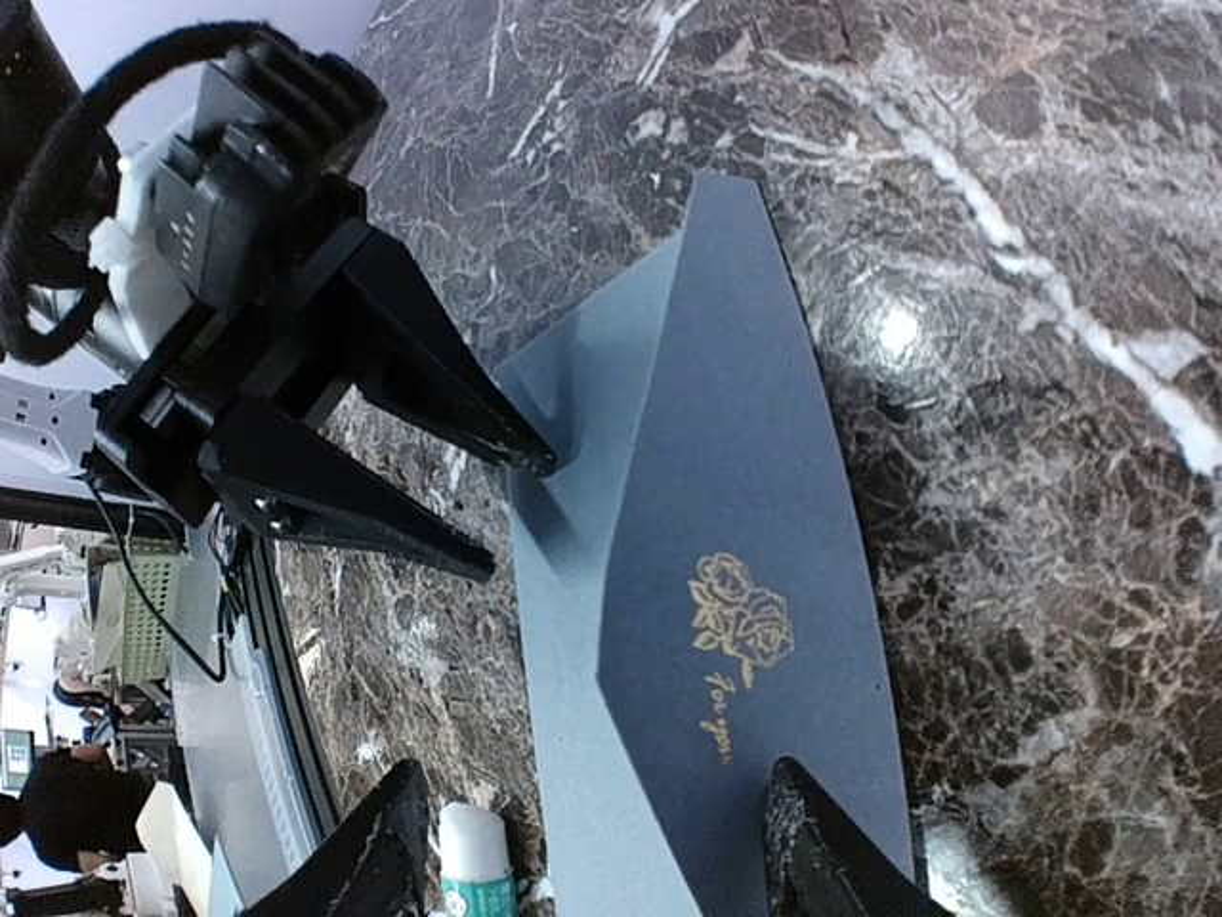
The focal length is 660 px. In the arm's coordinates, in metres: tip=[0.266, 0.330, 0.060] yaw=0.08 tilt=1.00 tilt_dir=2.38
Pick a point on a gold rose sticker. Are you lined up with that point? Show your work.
Gold rose sticker: at (745, 621)
Where the gripper would land, going straight down: (766, 741)
Error right in the image ≈ 0.010 m (as if seen from straight overhead; perspective puts the point's pixel left of the landing spot)
Error up in the image ≈ 0.026 m
Image right, in the arm's axes = (cos(yaw), sin(yaw)) = (cos(0.08), sin(0.08)) = (0.997, 0.080)
Image up, in the arm's axes = (-sin(yaw), cos(yaw)) = (-0.080, 0.997)
Move = error right × image right + error up × image up = 0.010 × (0.997, 0.080) + 0.026 × (-0.080, 0.997) = (0.008, 0.027) m
New position = tip + move = (0.266, 0.330) + (0.008, 0.027) = (0.274, 0.357) m
Distance to move = √(0.008² + 0.027²) = 0.028 m
Lined up (within 0.02 m)? 0.028 ≥ 0.02, so no
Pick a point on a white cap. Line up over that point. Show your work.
White cap: at (472, 831)
Where the gripper would land, going straight down: (766, 741)
Error right in the image ≈ -0.094 m
Error up in the image ≈ -0.041 m
Image right, in the arm's axes = (cos(yaw), sin(yaw)) = (cos(0.08), sin(0.08)) = (0.997, 0.080)
Image up, in the arm's axes = (-sin(yaw), cos(yaw)) = (-0.080, 0.997)
Move = error right × image right + error up × image up = -0.094 × (0.997, 0.080) + (-0.041) × (-0.080, 0.997) = (-0.090, -0.048) m
New position = tip + move = (0.266, 0.330) + (-0.090, -0.048) = (0.176, 0.282) m
Distance to move = √((-0.090)² + (-0.048)²) = 0.102 m
Lined up before the move (within 0.02 m)? 0.102 ≥ 0.02, so no
